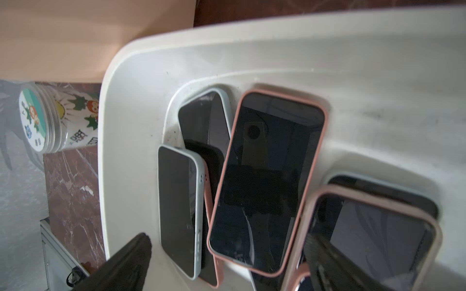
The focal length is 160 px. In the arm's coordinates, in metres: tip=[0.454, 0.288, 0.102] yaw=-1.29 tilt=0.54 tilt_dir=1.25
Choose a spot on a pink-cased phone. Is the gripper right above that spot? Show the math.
Pink-cased phone: pixel (282, 96)
Going straight down, the gripper lands at: (258, 196)
Error right in the picture: about 0.014 m
Error up in the picture: about 0.082 m
Picture right, in the arm's axes = (cos(yaw), sin(yaw)) = (cos(-1.29), sin(-1.29)) = (0.277, -0.961)
Picture up, in the arm's axes = (-sin(yaw), cos(yaw)) = (0.961, 0.277)
Move = error right * picture right + error up * picture up = 0.014 * (0.277, -0.961) + 0.082 * (0.961, 0.277) = (0.083, 0.009) m
Target = tip + move = (0.454, 0.288) + (0.083, 0.009) = (0.537, 0.297) m
Distance to move = sqrt(0.083^2 + 0.009^2) = 0.083 m
Lined up (within 0.02 m)? 0.083 >= 0.02, so no
